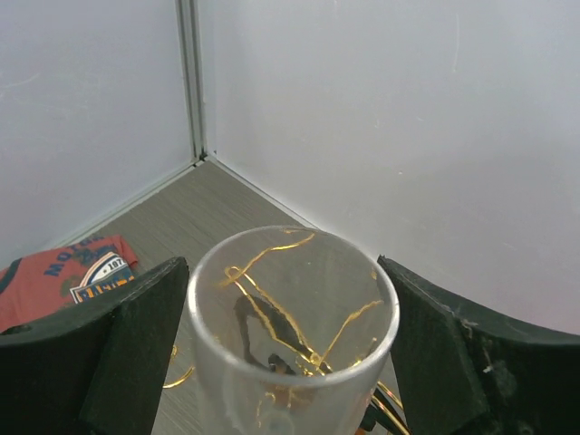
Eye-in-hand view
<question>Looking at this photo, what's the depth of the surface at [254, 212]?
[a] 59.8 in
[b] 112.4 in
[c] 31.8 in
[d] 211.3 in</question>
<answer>[c]</answer>
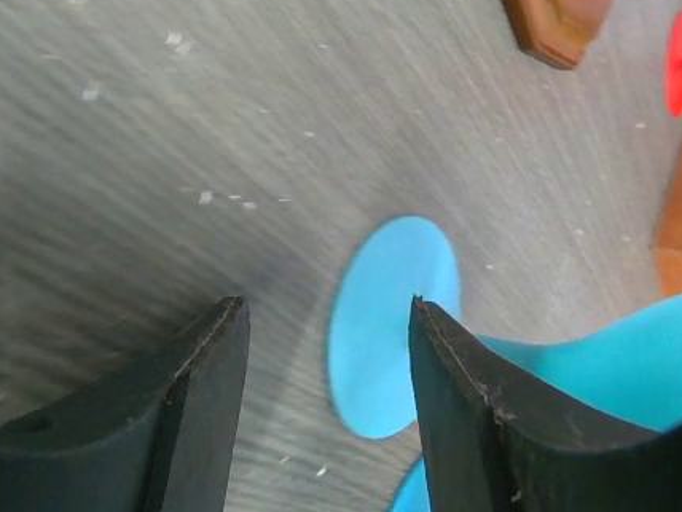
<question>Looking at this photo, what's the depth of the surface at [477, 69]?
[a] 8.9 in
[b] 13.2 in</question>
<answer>[a]</answer>
